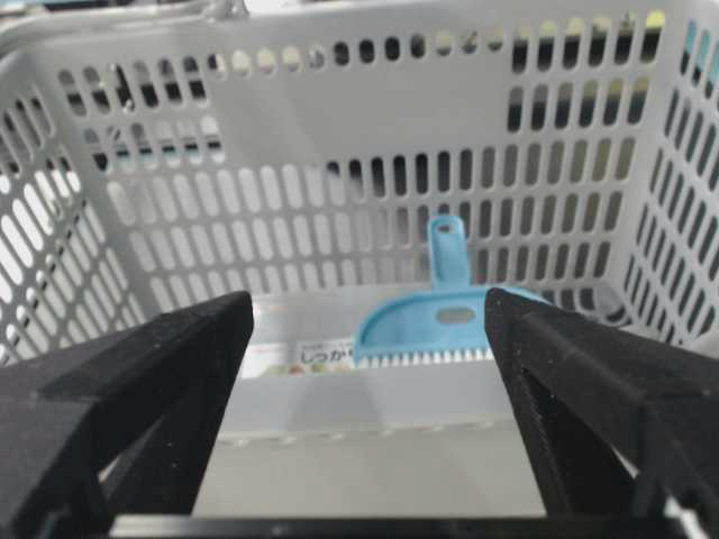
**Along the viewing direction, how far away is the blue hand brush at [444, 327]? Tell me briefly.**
About 41.1 centimeters from the camera.

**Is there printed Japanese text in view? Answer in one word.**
Yes

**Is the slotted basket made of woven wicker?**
No, the slotted basket looks like plastic.

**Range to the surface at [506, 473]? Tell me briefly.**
It's roughly 24.1 centimeters from the lens.

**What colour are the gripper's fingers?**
The gripper's fingers are black.

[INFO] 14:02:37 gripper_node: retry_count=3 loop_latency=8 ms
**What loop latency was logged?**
8 ms

